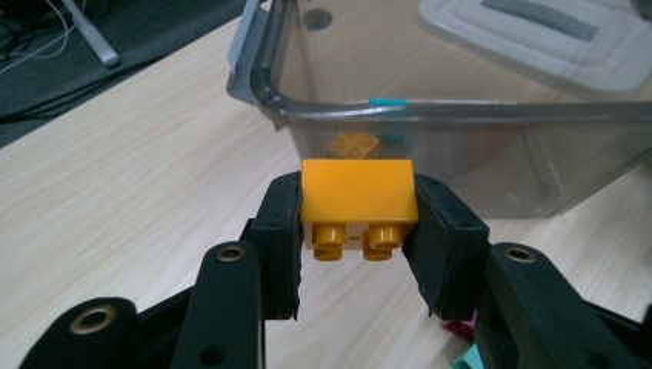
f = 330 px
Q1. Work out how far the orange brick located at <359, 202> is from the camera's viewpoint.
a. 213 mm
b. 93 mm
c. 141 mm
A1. b

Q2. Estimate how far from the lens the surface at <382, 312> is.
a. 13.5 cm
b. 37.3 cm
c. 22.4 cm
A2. c

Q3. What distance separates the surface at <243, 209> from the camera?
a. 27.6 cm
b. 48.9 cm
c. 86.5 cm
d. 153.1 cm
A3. a

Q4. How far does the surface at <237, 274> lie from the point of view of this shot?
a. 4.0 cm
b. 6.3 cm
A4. b

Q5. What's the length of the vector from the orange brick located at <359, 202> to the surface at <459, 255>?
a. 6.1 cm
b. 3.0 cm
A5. b

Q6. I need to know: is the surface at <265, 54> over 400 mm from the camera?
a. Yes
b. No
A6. b

